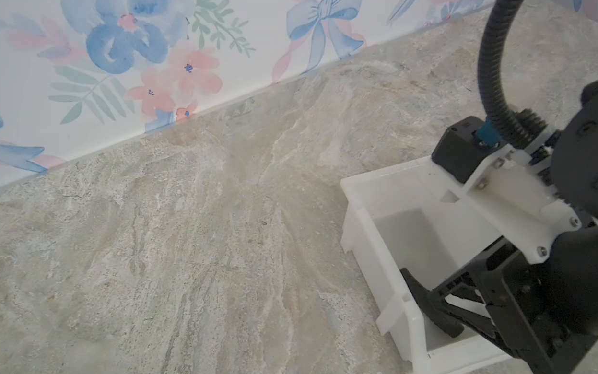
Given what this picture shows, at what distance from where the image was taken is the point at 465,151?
22.4 centimetres

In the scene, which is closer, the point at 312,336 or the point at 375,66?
the point at 312,336

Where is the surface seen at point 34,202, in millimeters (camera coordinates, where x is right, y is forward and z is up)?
(-360, 395, -19)

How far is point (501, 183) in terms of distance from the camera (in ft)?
0.717

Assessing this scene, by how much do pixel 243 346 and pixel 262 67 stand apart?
413 mm

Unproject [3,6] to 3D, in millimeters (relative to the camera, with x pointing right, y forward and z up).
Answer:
(-322, 328, 184)

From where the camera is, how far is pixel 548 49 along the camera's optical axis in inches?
24.28

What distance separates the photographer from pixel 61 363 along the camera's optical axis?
0.283 m

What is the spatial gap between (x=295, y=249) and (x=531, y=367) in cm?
22.5

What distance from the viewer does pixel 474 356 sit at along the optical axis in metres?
0.279

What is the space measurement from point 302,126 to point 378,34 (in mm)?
266

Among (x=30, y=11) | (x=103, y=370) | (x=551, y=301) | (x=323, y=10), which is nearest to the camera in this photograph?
(x=551, y=301)

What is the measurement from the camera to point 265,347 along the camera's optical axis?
1.003 feet

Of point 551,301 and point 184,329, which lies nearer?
point 551,301

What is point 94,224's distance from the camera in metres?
0.380

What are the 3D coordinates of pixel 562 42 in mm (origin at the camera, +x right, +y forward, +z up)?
(432, 629, 221)

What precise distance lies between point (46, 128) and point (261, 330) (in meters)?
0.396

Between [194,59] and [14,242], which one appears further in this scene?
[194,59]

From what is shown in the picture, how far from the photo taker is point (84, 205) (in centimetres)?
39.6

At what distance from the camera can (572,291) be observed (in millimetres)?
191

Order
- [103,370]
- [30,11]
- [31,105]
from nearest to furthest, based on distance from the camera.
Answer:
[103,370], [30,11], [31,105]

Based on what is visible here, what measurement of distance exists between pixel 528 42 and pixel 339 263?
0.528m

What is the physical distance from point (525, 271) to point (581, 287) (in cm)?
2.4
